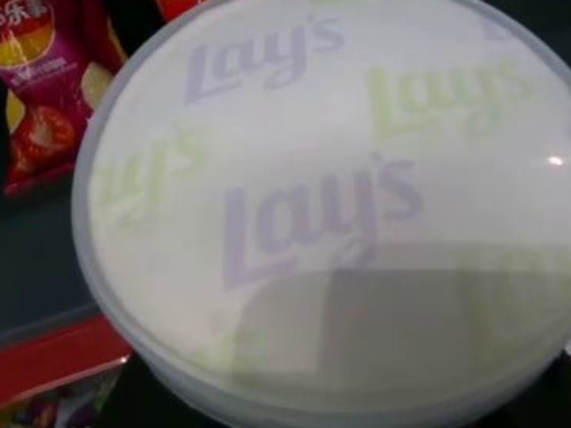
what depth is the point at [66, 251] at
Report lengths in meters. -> I'd say 0.396 m.
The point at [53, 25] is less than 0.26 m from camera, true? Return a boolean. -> false
